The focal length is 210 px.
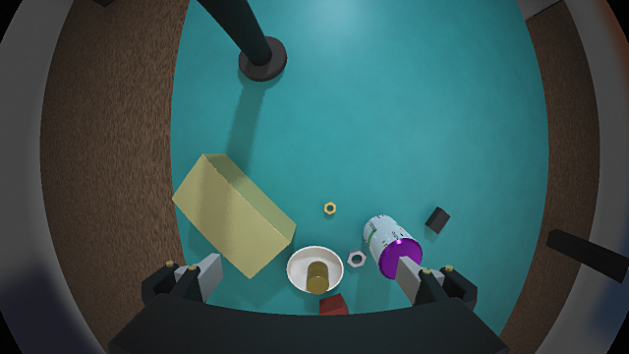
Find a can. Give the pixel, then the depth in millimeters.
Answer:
(390,244), 257 millimeters

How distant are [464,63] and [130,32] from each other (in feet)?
7.844

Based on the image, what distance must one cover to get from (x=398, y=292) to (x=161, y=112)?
1.620m

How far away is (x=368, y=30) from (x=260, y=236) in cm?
41.5

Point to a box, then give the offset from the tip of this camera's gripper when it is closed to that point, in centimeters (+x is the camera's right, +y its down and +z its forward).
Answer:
[233,213], offset (-11.6, -0.2, 17.7)

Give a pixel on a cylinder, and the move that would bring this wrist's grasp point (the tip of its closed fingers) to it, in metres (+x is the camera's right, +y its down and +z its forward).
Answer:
(317,277), offset (0.009, 0.112, 0.211)

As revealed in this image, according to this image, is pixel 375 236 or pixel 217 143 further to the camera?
pixel 217 143

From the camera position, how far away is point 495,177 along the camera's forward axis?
1.178 feet

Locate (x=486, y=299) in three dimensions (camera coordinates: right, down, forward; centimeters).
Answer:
(49.1, 35.1, 39.5)

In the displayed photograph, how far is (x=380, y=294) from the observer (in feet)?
1.290

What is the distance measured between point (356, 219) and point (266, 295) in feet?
0.826

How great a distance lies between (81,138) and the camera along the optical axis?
1.200m

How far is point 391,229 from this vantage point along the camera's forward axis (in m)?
0.293

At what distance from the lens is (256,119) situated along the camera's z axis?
361mm

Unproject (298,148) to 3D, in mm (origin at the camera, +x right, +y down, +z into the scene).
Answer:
(-28, -48, 365)

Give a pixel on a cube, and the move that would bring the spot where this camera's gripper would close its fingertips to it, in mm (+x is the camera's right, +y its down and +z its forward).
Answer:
[333, 306], offset (40, 195, 243)

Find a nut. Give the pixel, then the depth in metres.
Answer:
(332, 210), 0.365 metres

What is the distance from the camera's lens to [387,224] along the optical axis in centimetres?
31.6

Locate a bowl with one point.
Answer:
(310, 257)

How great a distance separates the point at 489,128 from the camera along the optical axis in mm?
348

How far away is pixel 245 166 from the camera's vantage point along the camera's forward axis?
37.1 centimetres

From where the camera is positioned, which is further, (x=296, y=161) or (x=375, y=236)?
(x=296, y=161)

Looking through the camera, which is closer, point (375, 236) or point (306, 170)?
point (375, 236)
